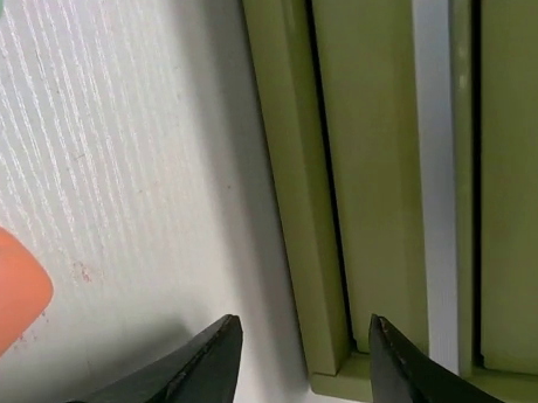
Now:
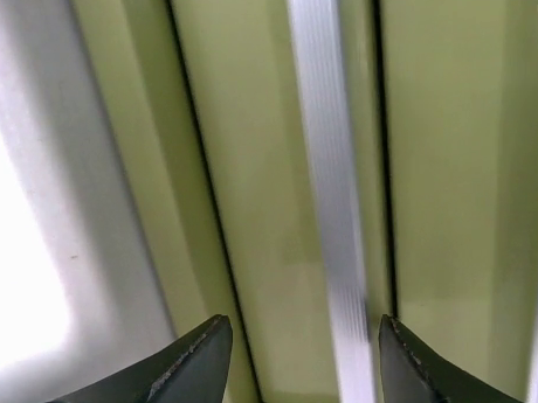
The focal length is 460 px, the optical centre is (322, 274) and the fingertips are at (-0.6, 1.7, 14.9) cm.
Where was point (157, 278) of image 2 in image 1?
[279, 225]
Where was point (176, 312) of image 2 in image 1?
[292, 253]
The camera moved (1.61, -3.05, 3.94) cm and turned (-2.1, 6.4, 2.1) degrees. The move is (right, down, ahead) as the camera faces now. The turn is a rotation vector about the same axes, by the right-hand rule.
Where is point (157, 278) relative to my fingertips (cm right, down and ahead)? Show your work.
Match in image 1: (279, 225)
Lens distortion: small
Without the rotation = (279, 225) rotated by (2.1, -6.4, -2.1) degrees = (224, 209)
Disparity in y = 209 - 278 = -69 px
Pixels from centre = 209 - 274 = -65 px
Depth = (focal length × move down - pixels from centre × move ahead) / disparity = (460 × (-3.05) - (-65) × 3.94) / (-69) = (-1403 - (-256.1)) / (-69) = -1146.9 / (-69) = 16.6 cm
Right of the camera = (x - centre x) × depth / focal length = (157 - 322) × 16.6 / 460 = -6.0 cm
Down from the camera = (y - centre y) × depth / focal length = (278 - 274) × 16.6 / 460 = 0.1 cm
Offset = (right, down, depth) - fingertips = (-6.0, 0.1, 16.6) - (-0.6, 1.7, 14.9) = (-5.4, -1.6, 1.7) cm
Between the fingers? no
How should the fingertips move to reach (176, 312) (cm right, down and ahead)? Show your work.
Match in image 1: (292, 253)
Lens distortion: small
Without the rotation = (292, 253) rotated by (2.1, -6.4, -2.1) degrees = (239, 238)
Disparity in y = 238 - 312 = -74 px
Pixels from centre = 238 - 274 = -36 px
Depth = (focal length × move down - pixels from centre × move ahead) / disparity = (460 × (-3.05) - (-36) × 3.94) / (-74) = (-1403 - (-141.84)) / (-74) = -1261.16 / (-74) = 17.0 cm
Right of the camera = (x - centre x) × depth / focal length = (176 - 322) × 17.0 / 460 = -5.4 cm
Down from the camera = (y - centre y) × depth / focal length = (312 - 274) × 17.0 / 460 = 1.4 cm
Offset = (right, down, depth) - fingertips = (-5.4, 1.4, 17.0) - (-0.6, 1.7, 14.9) = (-4.8, -0.3, 2.1) cm
Between the fingers? maybe
